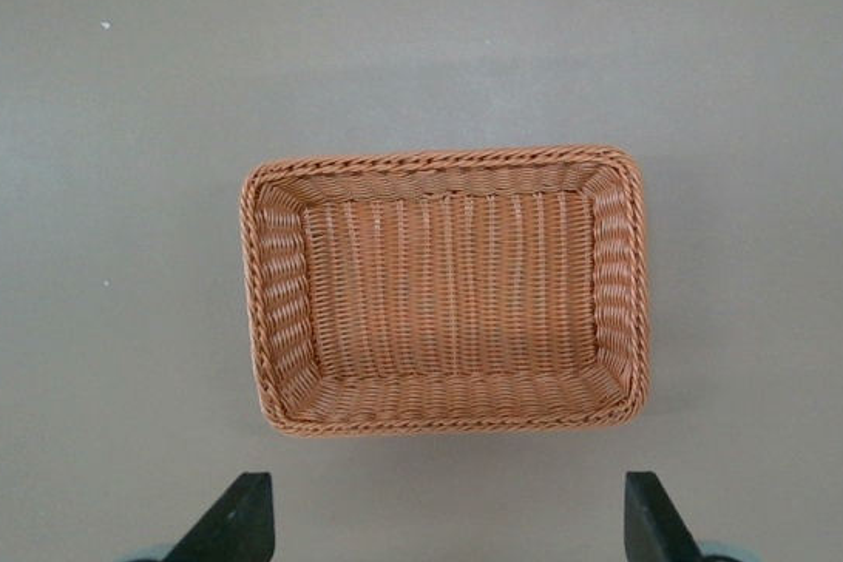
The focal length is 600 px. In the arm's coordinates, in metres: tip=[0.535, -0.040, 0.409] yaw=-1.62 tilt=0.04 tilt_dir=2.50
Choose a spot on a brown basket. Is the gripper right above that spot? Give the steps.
Brown basket: pixel (433, 291)
Spot straight below the gripper: (488, 272)
Gap right in the picture ≈ -0.052 m
Gap up in the picture ≈ -0.017 m
Picture right, in the arm's axes = (cos(yaw), sin(yaw)) = (cos(-1.62), sin(-1.62)) = (-0.049, -0.999)
Picture up, in the arm's axes = (-sin(yaw), cos(yaw)) = (0.999, -0.049)
Move = gap right * picture right + gap up * picture up = -0.052 * (-0.049, -0.999) + (-0.017) * (0.999, -0.049) = (-0.014, 0.053) m
Goal = tip + move = (0.535, -0.040) + (-0.014, 0.053) = (0.521, 0.013) m
Distance to move = sqrt((-0.014)^2 + 0.053^2) = 0.055 m
Lined up (within 0.02 m)? 0.055 >= 0.02, so no
